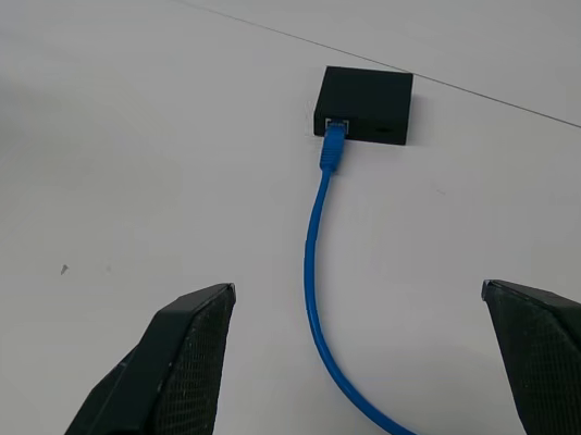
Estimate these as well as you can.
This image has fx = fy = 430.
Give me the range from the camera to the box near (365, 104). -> Close to 26.8 cm.
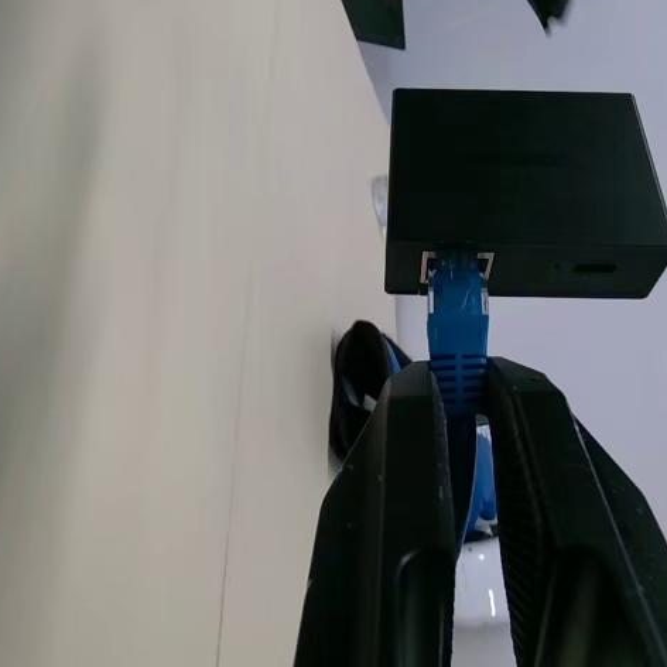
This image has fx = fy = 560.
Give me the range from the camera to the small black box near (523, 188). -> Close to 10.9 cm.
